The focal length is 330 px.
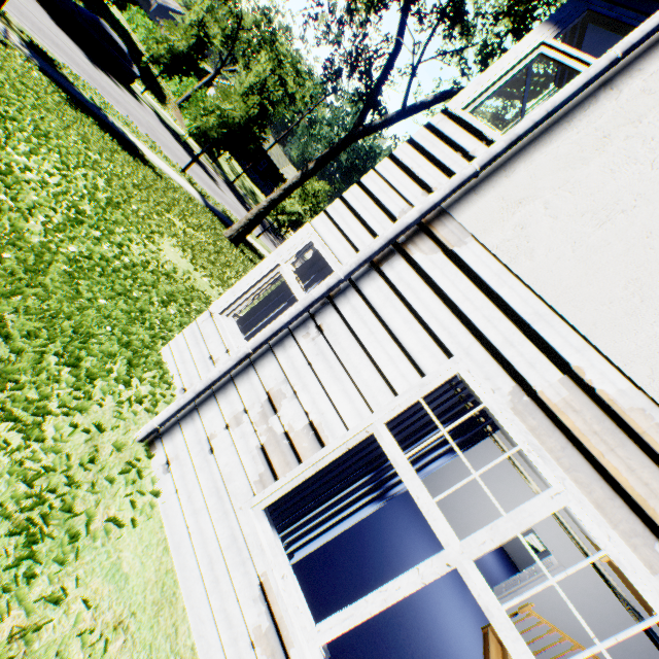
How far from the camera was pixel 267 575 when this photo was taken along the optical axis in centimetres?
241

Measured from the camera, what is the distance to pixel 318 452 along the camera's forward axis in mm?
2498

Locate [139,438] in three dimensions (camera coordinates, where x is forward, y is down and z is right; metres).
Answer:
(3.09, 1.02, -1.78)

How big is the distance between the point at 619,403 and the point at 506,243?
1.22m

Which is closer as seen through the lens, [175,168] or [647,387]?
[647,387]

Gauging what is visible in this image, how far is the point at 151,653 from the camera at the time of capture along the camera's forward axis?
219cm

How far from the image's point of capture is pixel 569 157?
7.80 feet

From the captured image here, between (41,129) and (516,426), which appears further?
(41,129)

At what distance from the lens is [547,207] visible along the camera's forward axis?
235 centimetres

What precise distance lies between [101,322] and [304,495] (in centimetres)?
290

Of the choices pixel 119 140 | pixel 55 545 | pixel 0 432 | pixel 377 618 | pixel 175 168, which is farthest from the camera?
pixel 175 168

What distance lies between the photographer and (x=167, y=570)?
8.70ft

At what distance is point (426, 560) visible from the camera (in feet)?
6.88

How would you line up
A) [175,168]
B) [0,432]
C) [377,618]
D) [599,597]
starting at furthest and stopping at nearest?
[175,168] > [599,597] > [377,618] > [0,432]

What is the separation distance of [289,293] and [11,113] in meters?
7.08

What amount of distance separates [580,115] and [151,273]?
6283 millimetres

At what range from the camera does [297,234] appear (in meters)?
3.87

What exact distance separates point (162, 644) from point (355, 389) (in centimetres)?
221

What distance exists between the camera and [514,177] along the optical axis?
8.20ft

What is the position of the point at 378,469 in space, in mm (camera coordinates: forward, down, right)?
(2527, 1070, 375)

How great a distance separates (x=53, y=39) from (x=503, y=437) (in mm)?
24576

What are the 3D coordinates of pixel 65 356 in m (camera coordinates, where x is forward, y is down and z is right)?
(3.07, 0.25, -2.46)

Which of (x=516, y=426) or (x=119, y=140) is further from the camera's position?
(x=119, y=140)
